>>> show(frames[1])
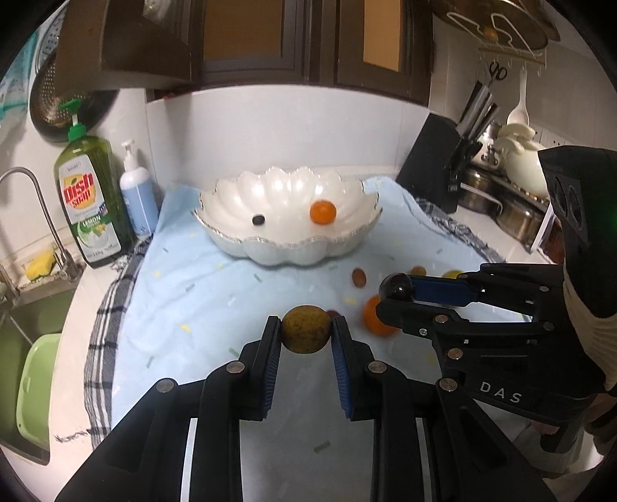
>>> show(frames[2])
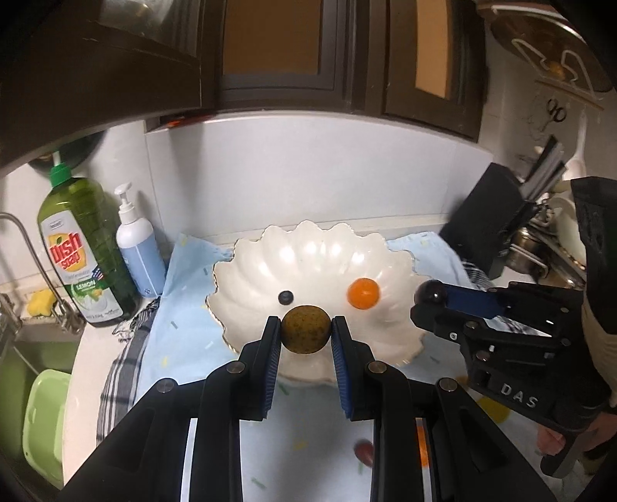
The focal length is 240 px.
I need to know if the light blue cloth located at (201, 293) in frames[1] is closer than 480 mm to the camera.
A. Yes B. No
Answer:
A
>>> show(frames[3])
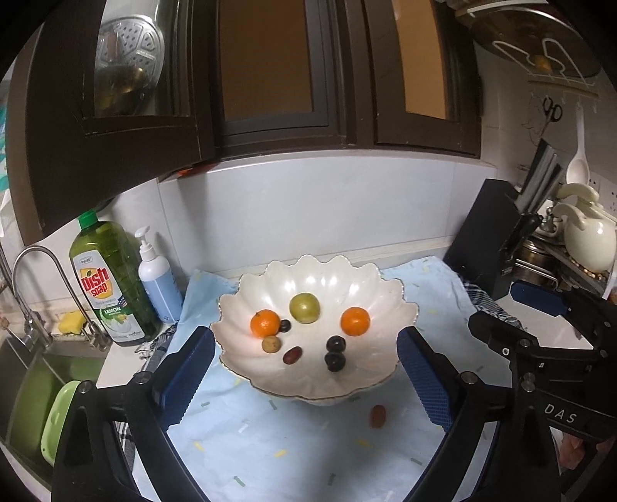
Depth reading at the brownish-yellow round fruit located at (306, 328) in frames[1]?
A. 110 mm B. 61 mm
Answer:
A
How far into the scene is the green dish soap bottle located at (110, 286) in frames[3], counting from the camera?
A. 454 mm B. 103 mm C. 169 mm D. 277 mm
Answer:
D
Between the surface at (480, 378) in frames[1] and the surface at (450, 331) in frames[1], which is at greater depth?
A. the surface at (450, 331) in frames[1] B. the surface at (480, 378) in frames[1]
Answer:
A
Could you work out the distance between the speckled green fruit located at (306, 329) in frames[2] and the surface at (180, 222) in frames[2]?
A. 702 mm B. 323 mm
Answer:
B
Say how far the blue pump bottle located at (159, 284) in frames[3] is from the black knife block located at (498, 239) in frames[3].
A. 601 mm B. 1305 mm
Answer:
A
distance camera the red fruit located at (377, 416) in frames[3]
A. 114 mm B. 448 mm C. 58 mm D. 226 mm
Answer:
D
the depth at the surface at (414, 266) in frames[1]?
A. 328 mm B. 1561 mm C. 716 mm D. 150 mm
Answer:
A
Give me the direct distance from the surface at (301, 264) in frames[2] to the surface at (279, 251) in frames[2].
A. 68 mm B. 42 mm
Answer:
B
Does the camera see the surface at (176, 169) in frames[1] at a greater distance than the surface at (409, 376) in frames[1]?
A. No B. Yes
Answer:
B
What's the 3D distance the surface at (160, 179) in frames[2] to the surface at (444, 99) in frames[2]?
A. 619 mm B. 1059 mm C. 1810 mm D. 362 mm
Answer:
A
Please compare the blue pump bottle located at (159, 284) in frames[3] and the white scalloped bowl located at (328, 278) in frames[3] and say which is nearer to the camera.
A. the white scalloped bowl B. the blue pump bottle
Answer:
B
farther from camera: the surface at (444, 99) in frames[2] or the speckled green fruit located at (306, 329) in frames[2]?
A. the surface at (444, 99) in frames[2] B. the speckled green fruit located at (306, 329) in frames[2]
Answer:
A
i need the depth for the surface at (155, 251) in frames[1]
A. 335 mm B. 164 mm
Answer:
A
